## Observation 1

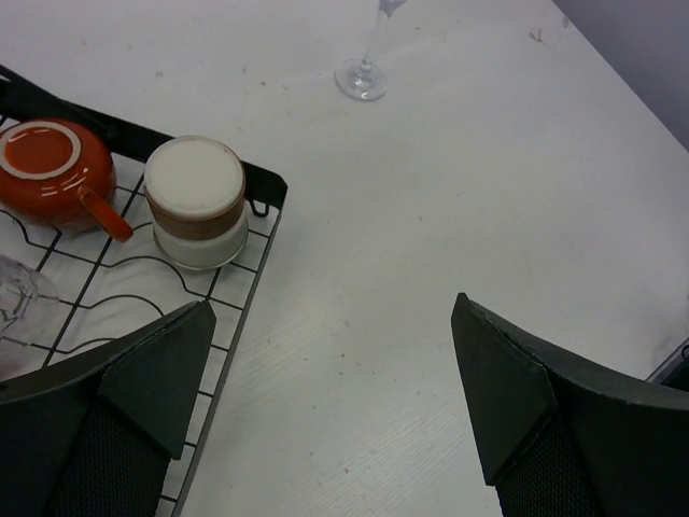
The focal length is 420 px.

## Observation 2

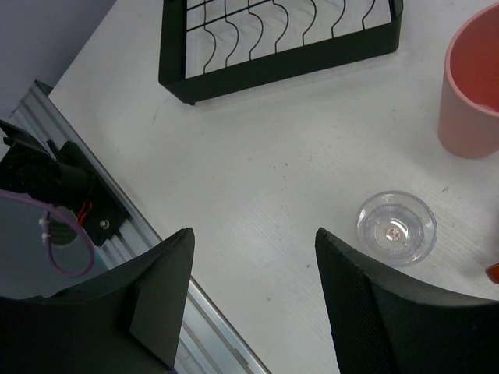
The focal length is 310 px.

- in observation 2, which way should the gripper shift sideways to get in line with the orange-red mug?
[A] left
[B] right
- B
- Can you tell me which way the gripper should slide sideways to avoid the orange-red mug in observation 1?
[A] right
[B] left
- A
